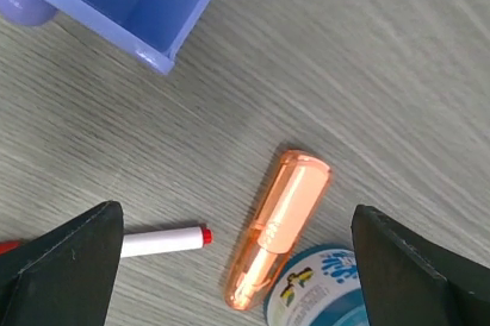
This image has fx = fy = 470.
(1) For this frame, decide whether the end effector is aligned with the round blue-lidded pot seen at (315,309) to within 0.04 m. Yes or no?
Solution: No.
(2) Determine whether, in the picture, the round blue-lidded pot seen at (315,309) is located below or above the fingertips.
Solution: Below.
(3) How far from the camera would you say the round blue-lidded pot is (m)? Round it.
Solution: 0.21 m.
